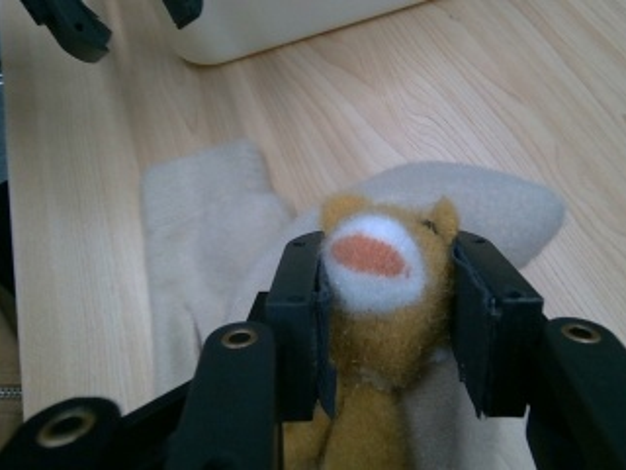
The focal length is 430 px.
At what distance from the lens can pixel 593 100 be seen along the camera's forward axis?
0.296 metres

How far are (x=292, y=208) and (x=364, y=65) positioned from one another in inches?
5.40

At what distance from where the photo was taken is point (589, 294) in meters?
0.233

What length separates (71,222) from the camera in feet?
0.923

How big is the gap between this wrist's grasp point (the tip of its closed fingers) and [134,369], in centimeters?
18.0

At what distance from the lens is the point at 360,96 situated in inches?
12.31

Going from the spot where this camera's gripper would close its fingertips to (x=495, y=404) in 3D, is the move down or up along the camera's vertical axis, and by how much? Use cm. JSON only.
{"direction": "down", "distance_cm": 2.4}

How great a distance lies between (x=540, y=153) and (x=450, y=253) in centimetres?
23.2

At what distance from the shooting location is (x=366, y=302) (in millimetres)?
88

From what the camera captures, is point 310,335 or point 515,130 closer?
point 310,335

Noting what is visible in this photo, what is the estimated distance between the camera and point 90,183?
0.294m

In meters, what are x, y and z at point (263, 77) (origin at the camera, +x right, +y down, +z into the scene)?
(-0.037, -0.120, 0.328)

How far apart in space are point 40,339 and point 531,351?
26.0cm

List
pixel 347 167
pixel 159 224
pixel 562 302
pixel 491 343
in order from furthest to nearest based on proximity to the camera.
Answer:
pixel 347 167 > pixel 159 224 > pixel 562 302 > pixel 491 343

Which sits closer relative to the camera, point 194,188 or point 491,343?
point 491,343

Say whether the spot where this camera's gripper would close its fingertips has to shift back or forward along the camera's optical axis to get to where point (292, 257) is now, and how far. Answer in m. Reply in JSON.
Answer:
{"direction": "back", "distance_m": 0.021}

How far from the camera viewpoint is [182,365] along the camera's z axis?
225 millimetres

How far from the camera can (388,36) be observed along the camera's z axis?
340mm

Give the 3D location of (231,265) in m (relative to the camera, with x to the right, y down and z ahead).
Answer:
(-0.043, 0.016, 0.233)

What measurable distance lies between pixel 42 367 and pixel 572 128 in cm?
36.3

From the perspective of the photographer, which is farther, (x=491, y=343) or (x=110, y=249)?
(x=110, y=249)

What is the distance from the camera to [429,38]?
1.103 feet

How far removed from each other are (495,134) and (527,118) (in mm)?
29

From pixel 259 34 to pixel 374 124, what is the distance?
0.113 metres

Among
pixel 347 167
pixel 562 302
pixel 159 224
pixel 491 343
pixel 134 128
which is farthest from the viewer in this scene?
pixel 134 128

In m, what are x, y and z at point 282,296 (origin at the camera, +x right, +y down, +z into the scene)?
(-0.005, 0.011, 0.074)

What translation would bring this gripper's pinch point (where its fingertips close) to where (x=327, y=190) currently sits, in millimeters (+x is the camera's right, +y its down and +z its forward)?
(-9, -35, 166)
